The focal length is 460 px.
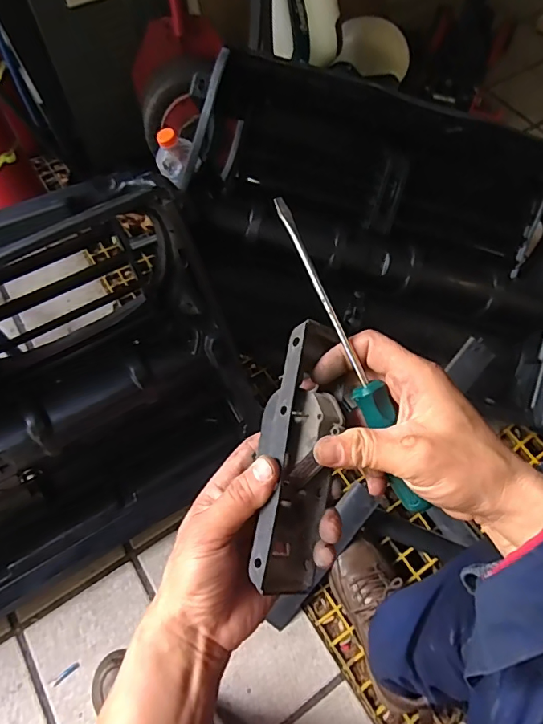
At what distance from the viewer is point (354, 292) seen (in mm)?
962

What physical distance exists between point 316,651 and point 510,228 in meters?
0.91

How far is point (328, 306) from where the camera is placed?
1.056 ft

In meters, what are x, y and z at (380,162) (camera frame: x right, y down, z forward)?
(0.219, -0.401, 0.931)

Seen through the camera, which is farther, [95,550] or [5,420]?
[95,550]

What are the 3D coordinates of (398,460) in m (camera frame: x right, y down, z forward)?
(0.076, 0.059, 0.278)

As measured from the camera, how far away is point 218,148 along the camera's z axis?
3.199 feet

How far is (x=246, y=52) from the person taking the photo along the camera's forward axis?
0.84 meters

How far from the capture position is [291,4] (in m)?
0.97

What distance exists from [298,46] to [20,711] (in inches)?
53.90

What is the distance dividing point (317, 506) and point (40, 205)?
0.59 meters

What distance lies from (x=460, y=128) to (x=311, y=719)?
1095 millimetres

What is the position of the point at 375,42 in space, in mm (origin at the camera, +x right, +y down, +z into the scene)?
(268, -823, 1193)

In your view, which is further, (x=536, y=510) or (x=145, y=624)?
(x=145, y=624)

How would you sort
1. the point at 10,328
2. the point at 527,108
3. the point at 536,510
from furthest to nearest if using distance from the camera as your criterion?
the point at 527,108
the point at 10,328
the point at 536,510

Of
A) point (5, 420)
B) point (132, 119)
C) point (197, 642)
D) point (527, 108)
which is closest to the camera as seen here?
point (197, 642)

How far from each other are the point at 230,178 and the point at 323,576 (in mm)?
814

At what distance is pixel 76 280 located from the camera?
1.09 metres

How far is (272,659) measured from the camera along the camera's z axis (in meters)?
0.77

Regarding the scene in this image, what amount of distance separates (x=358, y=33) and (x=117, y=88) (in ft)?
2.07

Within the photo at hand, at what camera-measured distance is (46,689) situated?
751mm

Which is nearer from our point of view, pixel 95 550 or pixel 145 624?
pixel 145 624

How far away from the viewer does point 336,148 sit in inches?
36.59
